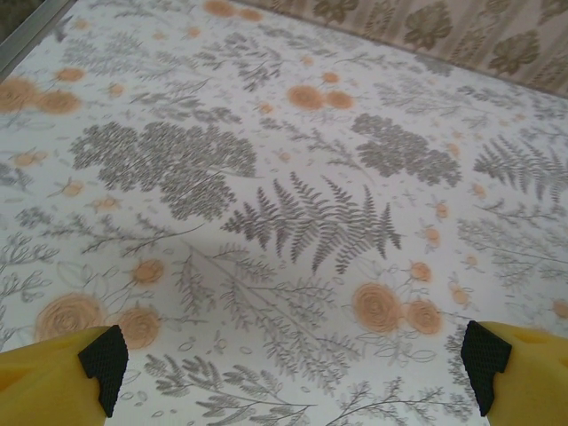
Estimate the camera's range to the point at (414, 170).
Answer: ~36.4 centimetres
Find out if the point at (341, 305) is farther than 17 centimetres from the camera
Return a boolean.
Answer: True
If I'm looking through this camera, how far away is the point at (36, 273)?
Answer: ~23.2 centimetres
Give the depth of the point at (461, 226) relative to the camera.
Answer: ~33.7 centimetres
